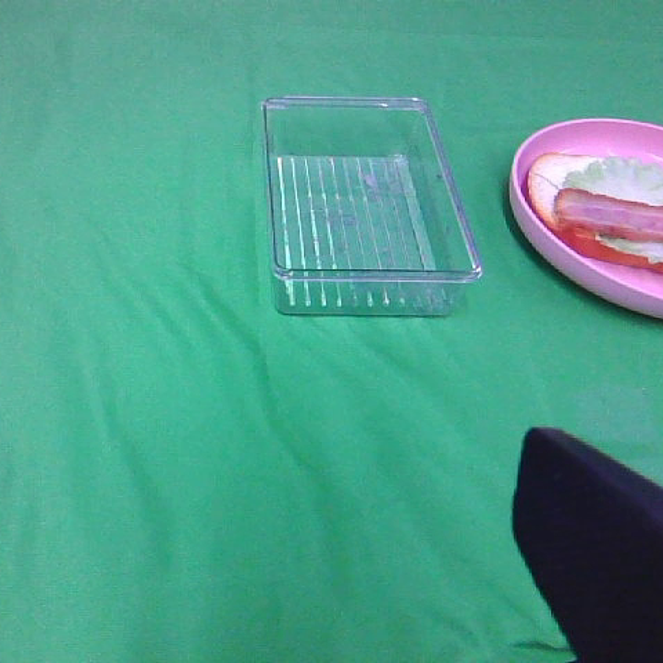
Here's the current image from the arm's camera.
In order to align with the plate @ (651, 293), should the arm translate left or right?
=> right
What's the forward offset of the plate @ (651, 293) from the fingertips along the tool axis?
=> 31.9 cm
